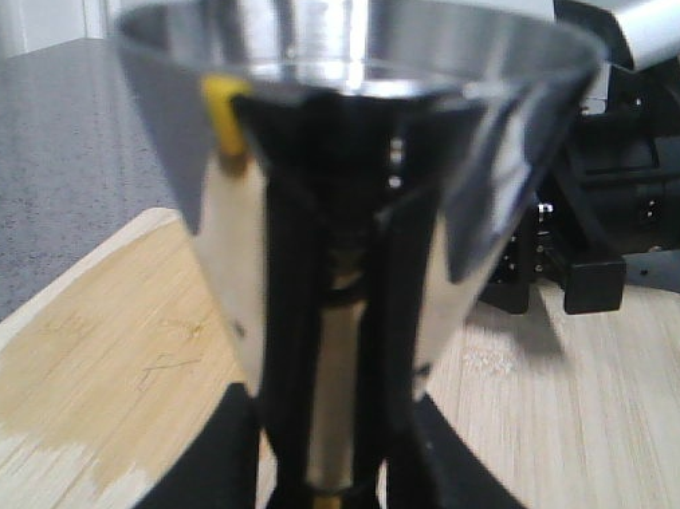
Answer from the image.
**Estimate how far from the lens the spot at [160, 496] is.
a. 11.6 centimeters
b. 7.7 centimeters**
b

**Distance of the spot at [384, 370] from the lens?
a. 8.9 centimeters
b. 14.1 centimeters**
a

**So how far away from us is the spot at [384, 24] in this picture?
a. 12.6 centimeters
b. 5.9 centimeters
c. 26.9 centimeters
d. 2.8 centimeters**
a

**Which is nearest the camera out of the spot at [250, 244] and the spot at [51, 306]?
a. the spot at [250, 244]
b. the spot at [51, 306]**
a

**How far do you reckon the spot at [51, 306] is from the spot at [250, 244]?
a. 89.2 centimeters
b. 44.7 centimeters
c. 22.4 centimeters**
c

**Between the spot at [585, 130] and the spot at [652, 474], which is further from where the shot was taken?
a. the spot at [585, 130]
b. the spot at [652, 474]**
a

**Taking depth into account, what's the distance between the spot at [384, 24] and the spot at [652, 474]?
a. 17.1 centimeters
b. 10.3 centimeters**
a

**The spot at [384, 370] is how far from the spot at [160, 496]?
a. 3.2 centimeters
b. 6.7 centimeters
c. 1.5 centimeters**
a

